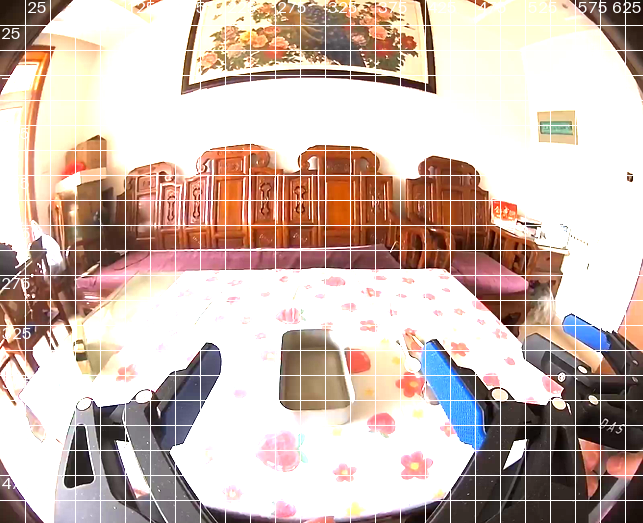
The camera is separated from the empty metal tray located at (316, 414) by thirty-four centimetres.
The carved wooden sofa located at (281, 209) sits one hundred fifty centimetres from the camera.
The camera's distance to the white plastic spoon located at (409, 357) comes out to fifty-one centimetres.
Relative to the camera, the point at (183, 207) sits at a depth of one hundred forty-seven centimetres.
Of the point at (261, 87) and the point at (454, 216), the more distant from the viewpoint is the point at (454, 216).
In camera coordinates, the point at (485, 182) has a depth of one hundred fifty-one centimetres.
